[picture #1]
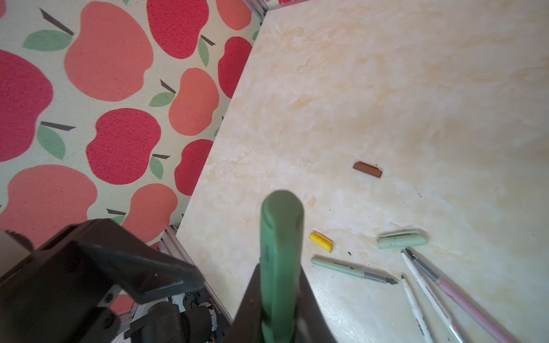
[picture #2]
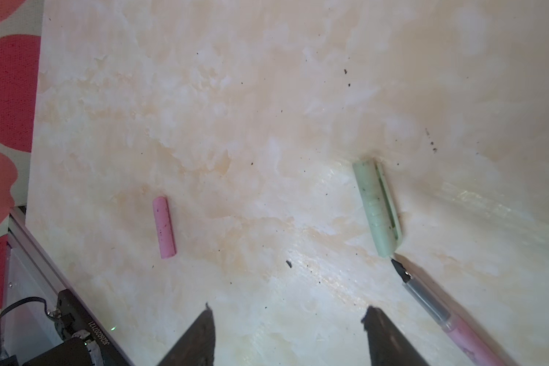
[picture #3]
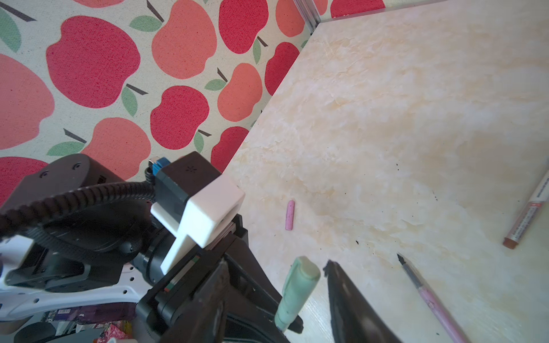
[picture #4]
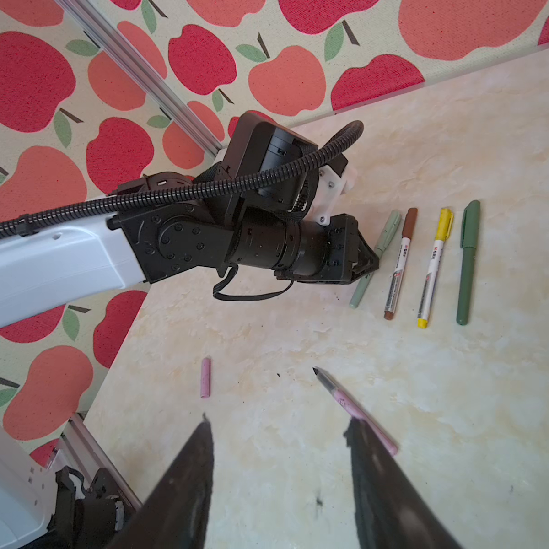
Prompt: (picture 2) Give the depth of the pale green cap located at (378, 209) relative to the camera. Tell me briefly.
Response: Depth: 15.2 cm.

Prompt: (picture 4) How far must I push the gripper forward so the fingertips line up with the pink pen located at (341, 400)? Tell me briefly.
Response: 17.8 cm from the fingertips.

